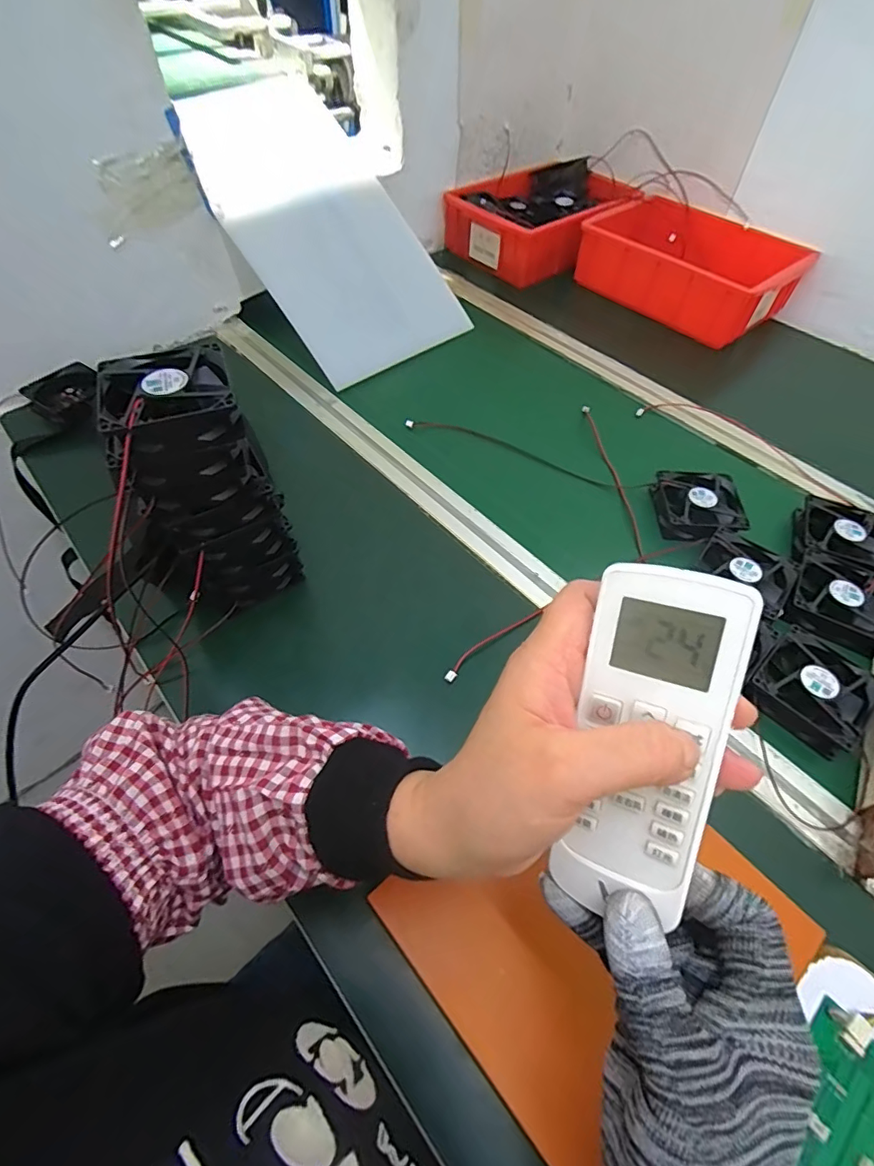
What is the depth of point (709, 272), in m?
0.738
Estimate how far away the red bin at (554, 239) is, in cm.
86.6
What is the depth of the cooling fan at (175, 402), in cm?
33.3
